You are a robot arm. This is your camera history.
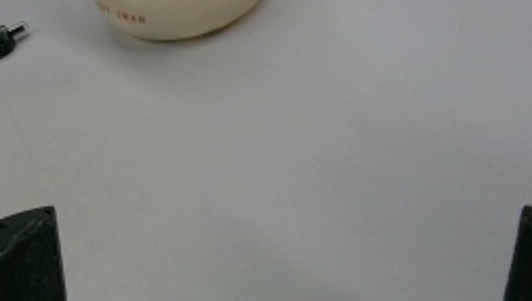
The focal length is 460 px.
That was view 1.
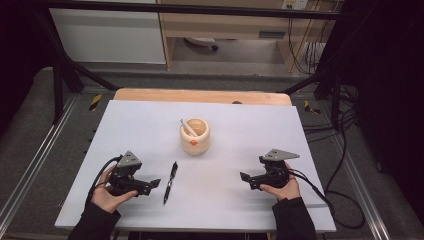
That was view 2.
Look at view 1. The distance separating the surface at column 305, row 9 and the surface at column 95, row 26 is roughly 12 centimeters.
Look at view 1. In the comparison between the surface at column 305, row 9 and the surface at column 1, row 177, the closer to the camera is the surface at column 1, row 177.
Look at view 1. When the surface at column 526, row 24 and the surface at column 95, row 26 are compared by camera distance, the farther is the surface at column 95, row 26.
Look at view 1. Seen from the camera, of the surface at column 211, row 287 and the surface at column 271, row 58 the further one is the surface at column 271, row 58.
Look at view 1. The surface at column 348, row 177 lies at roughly 18 centimeters from the camera.
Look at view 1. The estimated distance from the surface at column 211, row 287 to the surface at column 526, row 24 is 19 centimeters.
